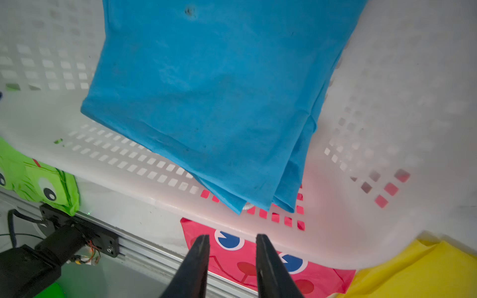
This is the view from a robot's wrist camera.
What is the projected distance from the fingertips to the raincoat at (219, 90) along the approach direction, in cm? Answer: Approximately 9.0 cm
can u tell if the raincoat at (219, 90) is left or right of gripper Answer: Left
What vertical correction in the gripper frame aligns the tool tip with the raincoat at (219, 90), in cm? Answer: Up by 6.6 cm
